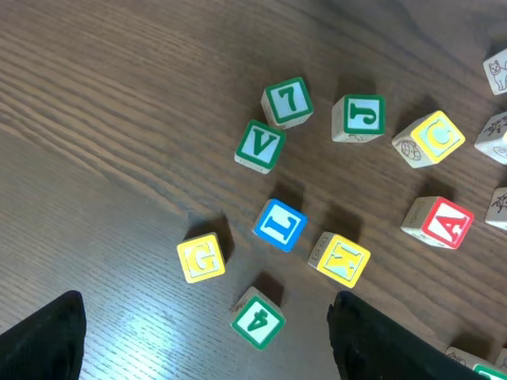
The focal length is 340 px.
Question: If the photo were rotated 180 degrees, would the yellow block located at <200, 254> be to the right or left of the cube located at <430, 138>?
Answer: right

Question: Zoomed in at the top of this image and scrolling down, which of the cube located at <430, 138> or the yellow block located at <200, 254> comes into view first?
Answer: the cube

Question: When the gripper slides sideways to push the cube located at <430, 138>, which side of the gripper leads, right or left, from the camera's view?
Answer: right

Question: If the picture loses rows of pixels from its top, does the yellow block located at <200, 254> outlast the cube located at <430, 138>?
Answer: yes

